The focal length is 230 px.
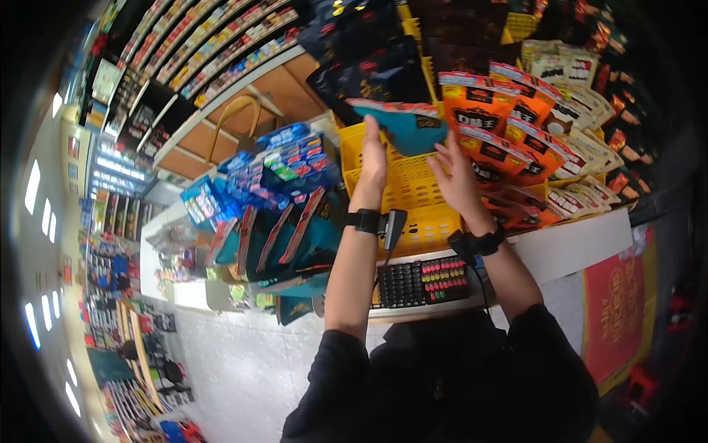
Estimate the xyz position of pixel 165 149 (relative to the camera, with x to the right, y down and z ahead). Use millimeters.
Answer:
(-2212, -826, 1702)

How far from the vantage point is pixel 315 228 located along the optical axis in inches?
17.26

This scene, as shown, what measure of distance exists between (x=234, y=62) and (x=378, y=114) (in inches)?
64.34

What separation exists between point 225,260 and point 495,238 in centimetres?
63.1

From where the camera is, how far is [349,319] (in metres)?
0.334

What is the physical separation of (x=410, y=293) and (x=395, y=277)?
0.054 metres

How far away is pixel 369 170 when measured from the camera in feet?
1.173

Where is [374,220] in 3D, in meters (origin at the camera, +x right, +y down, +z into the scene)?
(0.020, -0.005, 0.369)

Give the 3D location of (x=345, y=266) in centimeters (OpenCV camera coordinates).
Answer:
(-2.7, 6.7, 35.2)

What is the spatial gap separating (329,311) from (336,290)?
0.036 m

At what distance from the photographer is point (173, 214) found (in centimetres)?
130.3

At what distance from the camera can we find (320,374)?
257mm

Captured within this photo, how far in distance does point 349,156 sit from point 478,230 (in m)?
0.354

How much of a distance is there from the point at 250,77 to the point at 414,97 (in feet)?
4.891

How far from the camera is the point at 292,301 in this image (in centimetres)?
63.7

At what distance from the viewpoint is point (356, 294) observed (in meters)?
0.344

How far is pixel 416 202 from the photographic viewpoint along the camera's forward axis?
62.1cm

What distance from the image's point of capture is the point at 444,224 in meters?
0.653
